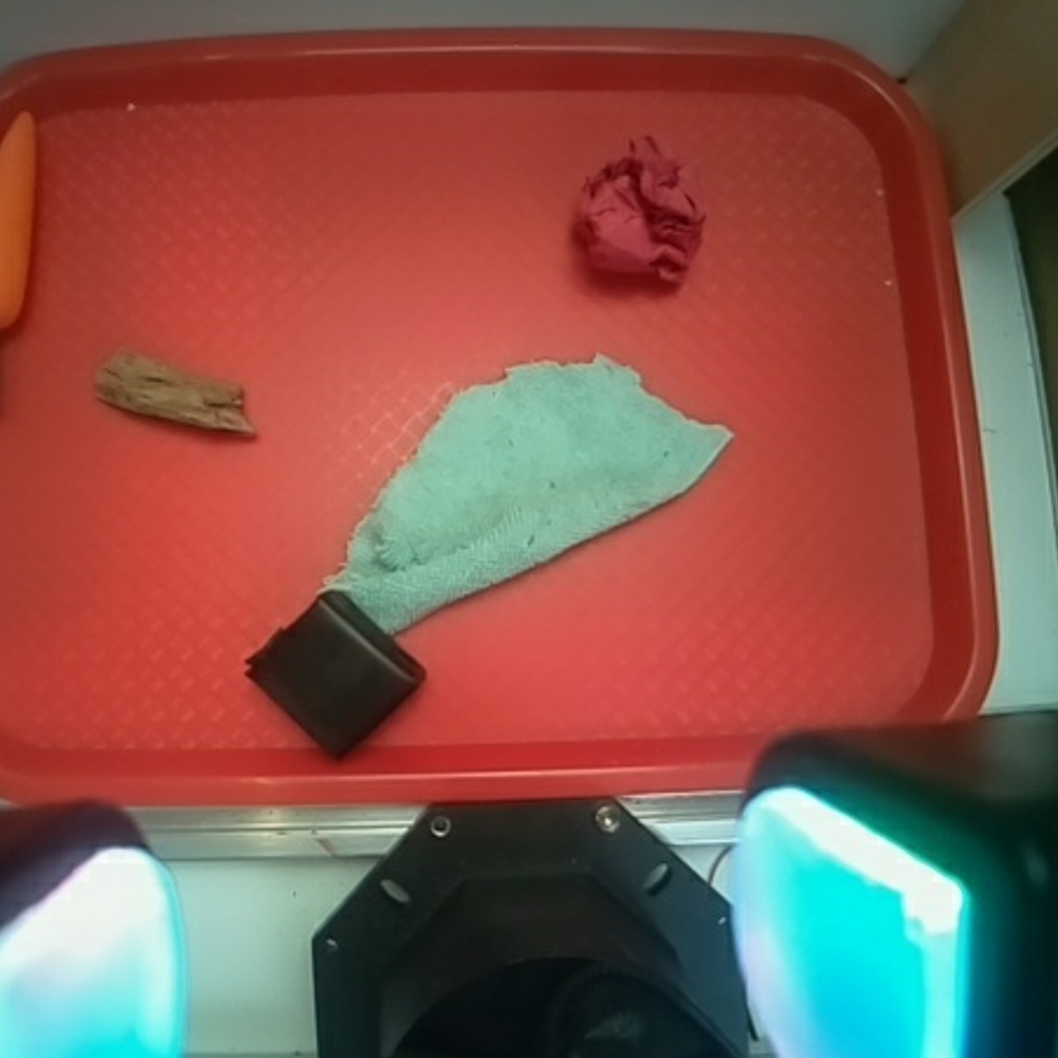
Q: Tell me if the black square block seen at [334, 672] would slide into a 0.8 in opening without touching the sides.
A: no
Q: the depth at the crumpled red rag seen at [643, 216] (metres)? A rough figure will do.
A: 0.29 m
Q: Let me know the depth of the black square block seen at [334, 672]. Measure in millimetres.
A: 270 mm
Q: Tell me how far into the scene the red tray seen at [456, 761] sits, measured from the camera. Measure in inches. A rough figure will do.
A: 11 in
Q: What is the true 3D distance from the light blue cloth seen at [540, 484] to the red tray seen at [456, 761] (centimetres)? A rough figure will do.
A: 11 cm
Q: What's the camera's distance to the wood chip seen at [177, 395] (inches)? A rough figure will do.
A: 11 in
